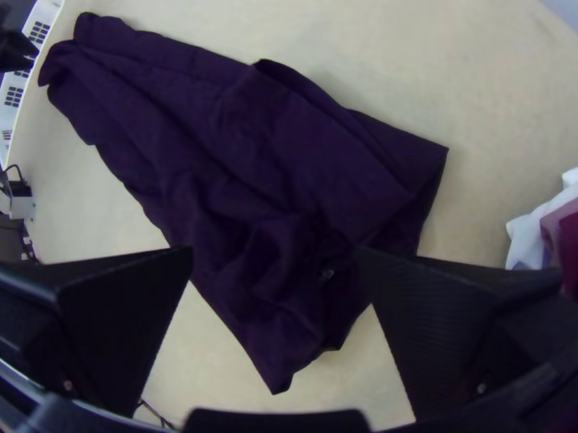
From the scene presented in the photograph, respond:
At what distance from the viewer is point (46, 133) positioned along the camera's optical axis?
1.175ft

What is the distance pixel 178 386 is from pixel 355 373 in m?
0.237

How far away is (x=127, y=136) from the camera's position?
24.5 centimetres

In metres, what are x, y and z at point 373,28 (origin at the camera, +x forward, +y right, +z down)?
(0.192, 0.077, -0.162)

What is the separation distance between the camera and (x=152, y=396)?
12.91 inches

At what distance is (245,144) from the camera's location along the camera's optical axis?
0.669ft

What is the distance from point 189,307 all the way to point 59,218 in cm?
31.1

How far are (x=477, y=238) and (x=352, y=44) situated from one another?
196 millimetres

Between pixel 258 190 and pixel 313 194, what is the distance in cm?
4.5

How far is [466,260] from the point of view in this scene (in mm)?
193

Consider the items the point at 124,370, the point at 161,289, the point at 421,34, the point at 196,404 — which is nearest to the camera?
the point at 124,370

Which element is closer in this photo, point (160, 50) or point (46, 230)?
point (160, 50)

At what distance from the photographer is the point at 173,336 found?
0.290 meters

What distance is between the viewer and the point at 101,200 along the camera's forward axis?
306mm

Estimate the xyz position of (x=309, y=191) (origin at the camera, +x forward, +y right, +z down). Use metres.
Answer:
(0.187, 0.014, -0.017)

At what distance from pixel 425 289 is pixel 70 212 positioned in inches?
18.53

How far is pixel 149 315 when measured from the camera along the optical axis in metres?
0.073

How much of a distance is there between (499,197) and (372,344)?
167 millimetres

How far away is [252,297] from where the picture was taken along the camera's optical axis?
0.676 feet

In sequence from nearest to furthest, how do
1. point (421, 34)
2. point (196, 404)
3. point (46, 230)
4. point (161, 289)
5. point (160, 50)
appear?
point (161, 289), point (421, 34), point (160, 50), point (196, 404), point (46, 230)

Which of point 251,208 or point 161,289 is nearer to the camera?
point 161,289

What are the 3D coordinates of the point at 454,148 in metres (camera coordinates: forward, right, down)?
(0.187, 0.134, -0.050)

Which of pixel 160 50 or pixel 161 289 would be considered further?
pixel 160 50
